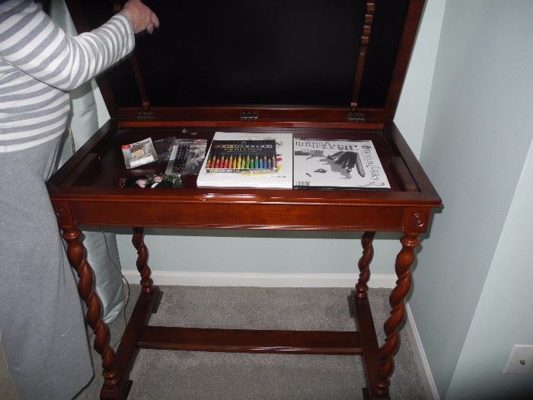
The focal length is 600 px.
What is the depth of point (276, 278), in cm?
223.5
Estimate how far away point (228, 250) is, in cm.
217.8
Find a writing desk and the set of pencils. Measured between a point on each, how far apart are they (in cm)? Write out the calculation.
Writing desk: at (240, 212), depth ≈ 143.7 cm
Set of pencils: at (240, 161), depth ≈ 151.0 cm
Difference across the image ≈ 12.4 cm
Depth difference = 151.0 - 143.7 = 7.3 cm
Total distance = sqrt(difference across the image^2 + depth difference^2) = sqrt(12.4^2 + 7.3^2) = 14.4 cm
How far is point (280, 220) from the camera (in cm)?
144.3
